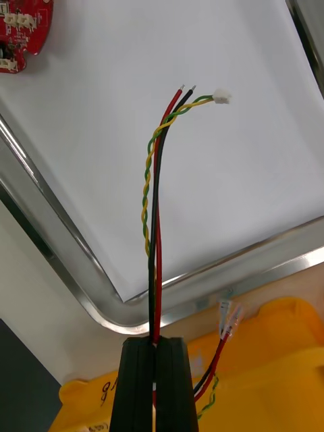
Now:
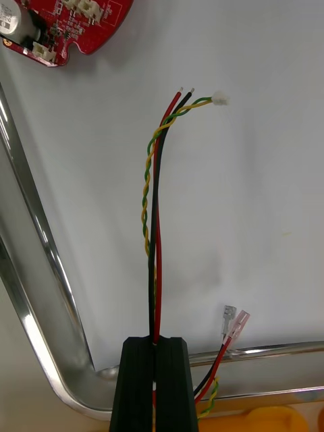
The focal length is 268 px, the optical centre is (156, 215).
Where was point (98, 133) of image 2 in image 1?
[66, 112]
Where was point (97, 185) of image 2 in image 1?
[78, 152]
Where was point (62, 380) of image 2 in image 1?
[98, 310]
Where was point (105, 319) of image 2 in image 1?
[118, 258]
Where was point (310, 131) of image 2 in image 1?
[222, 53]
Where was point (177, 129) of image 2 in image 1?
[121, 88]
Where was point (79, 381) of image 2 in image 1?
[111, 309]
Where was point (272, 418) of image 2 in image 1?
[279, 308]
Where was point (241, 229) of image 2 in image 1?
[196, 151]
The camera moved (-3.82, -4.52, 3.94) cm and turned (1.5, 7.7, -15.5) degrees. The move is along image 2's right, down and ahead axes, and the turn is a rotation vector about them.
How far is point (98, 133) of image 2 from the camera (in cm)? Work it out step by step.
Same point in image 1: (66, 112)
Lens distortion: small
Without the rotation = (66, 112) rotated by (-1.5, -7.7, 15.5) degrees = (57, 89)
Shift in y = 89 - 133 = -44 px
Pixels from centre = 89 - 215 = -126 px
Depth = (focal length · move down - pixels from centre · move ahead) / shift = (268 · (-4.52) - (-126) · 3.94) / (-44) = (-1211.36 - (-496.44)) / (-44) = -714.92 / (-44) = 16.2 cm
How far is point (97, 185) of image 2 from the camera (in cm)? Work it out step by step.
Same point in image 1: (78, 152)
Lens distortion: small
Without the rotation = (78, 152) rotated by (-1.5, -7.7, 15.5) degrees = (58, 132)
Shift in y = 132 - 185 = -53 px
Pixels from centre = 132 - 215 = -83 px
Depth = (focal length · move down - pixels from centre · move ahead) / shift = (268 · (-4.52) - (-83) · 3.94) / (-53) = (-1211.36 - (-327.02)) / (-53) = -884.34 / (-53) = 16.7 cm
